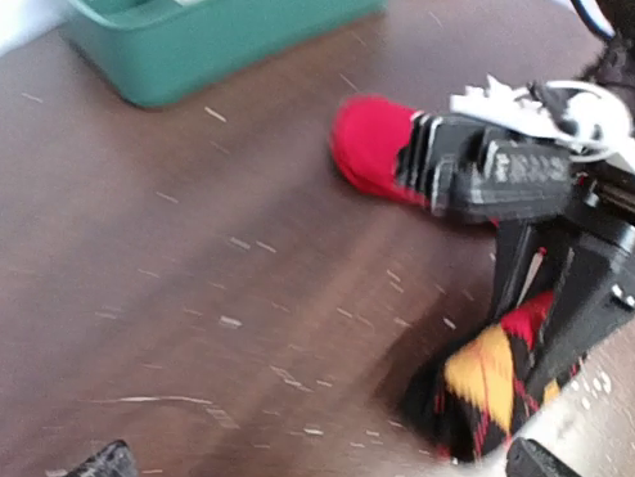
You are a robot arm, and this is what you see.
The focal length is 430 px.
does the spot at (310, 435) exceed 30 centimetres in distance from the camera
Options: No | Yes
No
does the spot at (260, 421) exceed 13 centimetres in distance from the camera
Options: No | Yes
Yes
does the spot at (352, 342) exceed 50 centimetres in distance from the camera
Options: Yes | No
No
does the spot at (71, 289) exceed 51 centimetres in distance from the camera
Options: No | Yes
No
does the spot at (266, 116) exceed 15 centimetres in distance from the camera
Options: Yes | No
Yes
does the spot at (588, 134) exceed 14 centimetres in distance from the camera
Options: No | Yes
No
